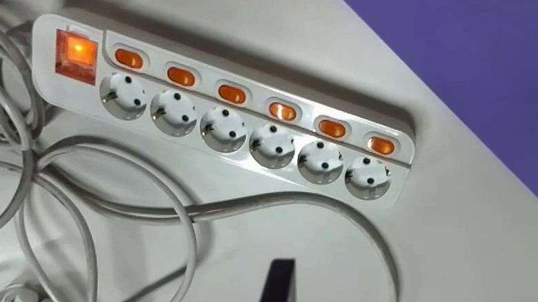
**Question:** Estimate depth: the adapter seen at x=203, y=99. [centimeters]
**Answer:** 40.4 centimeters

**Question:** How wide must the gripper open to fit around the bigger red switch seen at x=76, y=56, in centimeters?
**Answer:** 3.1 centimeters

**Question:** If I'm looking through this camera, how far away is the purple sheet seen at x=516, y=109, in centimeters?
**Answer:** 43.2 centimeters

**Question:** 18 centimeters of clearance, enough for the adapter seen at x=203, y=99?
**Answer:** Yes

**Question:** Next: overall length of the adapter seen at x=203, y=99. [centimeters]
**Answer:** 31.3 centimeters

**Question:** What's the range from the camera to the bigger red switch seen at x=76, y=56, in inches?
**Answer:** 15.5 inches

